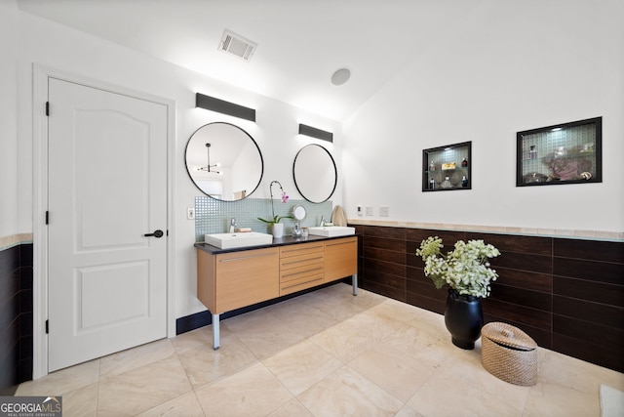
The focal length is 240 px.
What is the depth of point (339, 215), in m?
3.57
